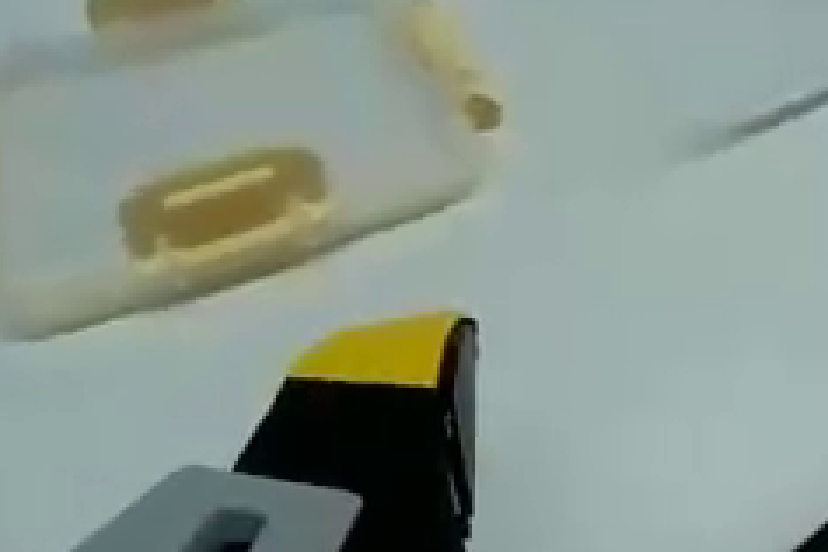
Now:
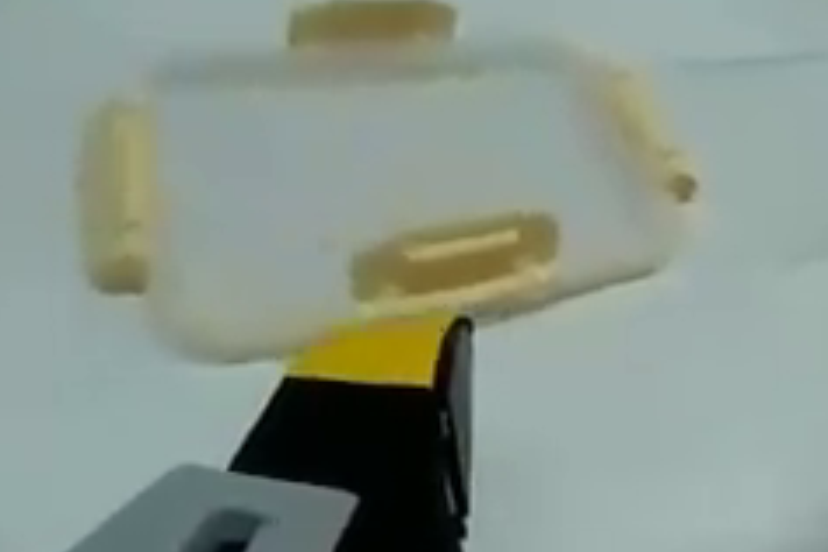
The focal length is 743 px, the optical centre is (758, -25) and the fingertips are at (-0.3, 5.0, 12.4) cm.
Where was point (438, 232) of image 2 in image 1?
[188, 177]
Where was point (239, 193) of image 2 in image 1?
[53, 176]
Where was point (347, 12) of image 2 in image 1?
out of view
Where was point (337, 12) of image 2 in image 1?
out of view
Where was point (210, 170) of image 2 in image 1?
[29, 159]
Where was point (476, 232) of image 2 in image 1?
[225, 172]
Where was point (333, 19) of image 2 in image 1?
out of view
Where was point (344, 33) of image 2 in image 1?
[142, 7]
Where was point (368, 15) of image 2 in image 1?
out of view
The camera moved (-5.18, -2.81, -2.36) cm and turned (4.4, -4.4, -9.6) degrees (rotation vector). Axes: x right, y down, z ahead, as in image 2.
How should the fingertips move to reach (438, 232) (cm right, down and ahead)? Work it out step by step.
In image 1: (188, 177)
Lens distortion: too large to triangulate
Depth by eye ≈ 16.7 cm
Right of the camera ≈ -8.1 cm
Down from the camera ≈ 6.5 cm
Offset = (right, down, depth) - fingertips = (-8.1, 6.5, 16.7) - (-0.3, 5.0, 12.4) = (-7.8, 1.5, 4.3) cm
Between the fingers? no
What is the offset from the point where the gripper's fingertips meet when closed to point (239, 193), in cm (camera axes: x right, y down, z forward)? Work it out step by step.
In image 1: (53, 176)
Lens distortion: too large to triangulate
Depth by eye ≈ 17.3 cm
Right of the camera ≈ -15.3 cm
Down from the camera ≈ 6.5 cm
Offset = (right, down, depth) - fingertips = (-15.3, 6.5, 17.3) - (-0.3, 5.0, 12.4) = (-15.0, 1.5, 4.9) cm
Between the fingers? no
